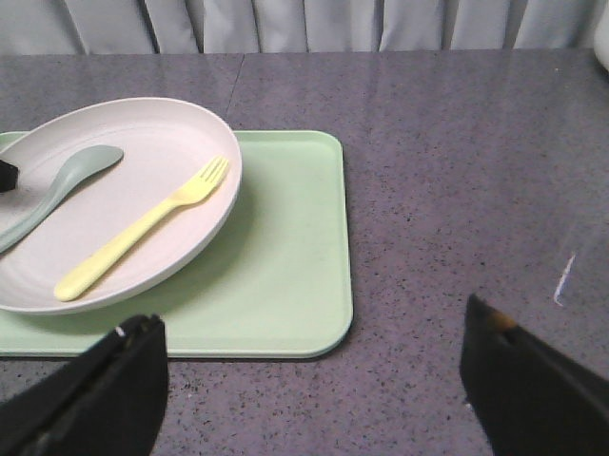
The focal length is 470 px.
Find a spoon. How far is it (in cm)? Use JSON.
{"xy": [93, 159], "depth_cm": 44.8}
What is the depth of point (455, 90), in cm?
57.5
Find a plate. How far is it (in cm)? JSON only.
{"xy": [167, 137], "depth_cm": 45.8}
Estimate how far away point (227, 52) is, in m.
0.686
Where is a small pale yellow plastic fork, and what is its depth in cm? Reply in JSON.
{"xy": [202, 184], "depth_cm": 42.7}
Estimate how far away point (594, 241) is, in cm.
37.6
